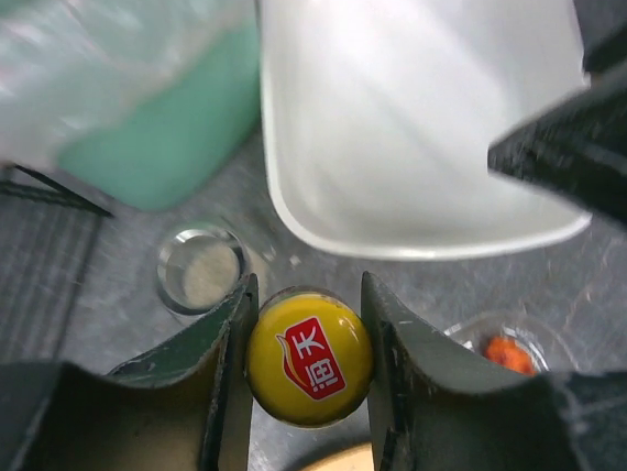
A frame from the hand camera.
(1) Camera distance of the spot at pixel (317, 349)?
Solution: 108 mm
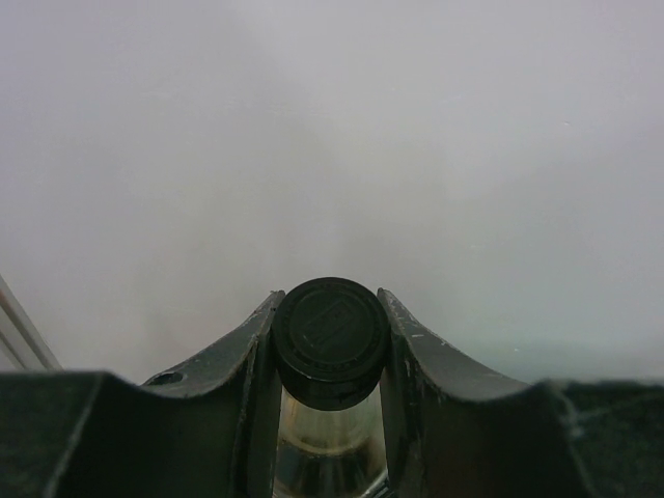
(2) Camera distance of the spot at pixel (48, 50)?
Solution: 292 mm
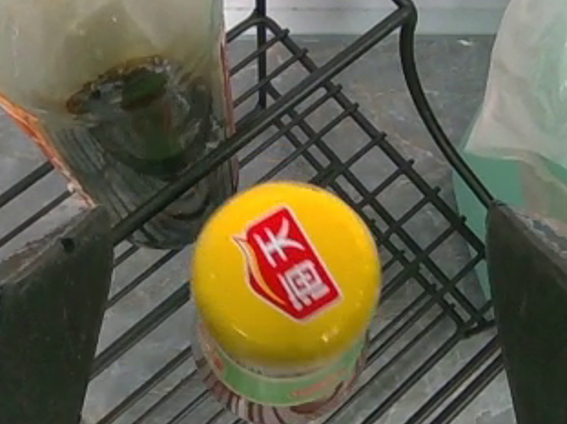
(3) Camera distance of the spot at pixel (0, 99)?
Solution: 171 mm
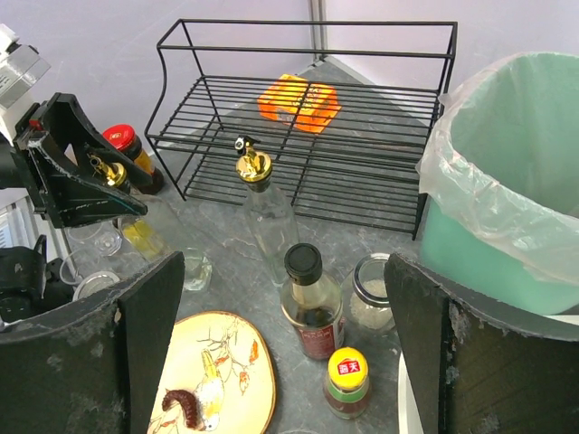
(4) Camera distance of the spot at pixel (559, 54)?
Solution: 379 mm
